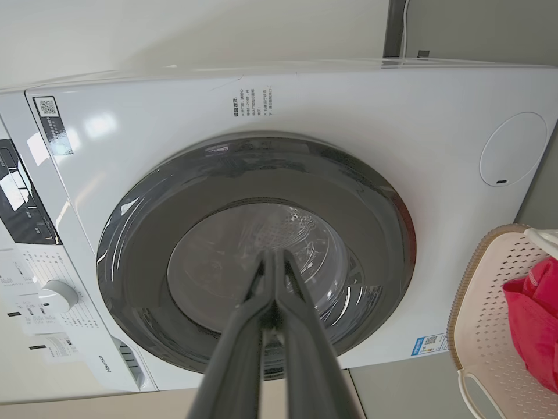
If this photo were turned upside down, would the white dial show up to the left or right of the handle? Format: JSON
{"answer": "right"}

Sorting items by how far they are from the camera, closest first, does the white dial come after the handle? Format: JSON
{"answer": "yes"}

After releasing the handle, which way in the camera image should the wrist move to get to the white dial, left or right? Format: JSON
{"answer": "left"}

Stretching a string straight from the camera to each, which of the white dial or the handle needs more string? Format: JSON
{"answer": "the white dial"}

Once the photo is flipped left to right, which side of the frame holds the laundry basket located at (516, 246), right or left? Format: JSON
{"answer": "left"}

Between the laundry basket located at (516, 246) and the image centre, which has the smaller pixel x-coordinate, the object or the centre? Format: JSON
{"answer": "the centre"}

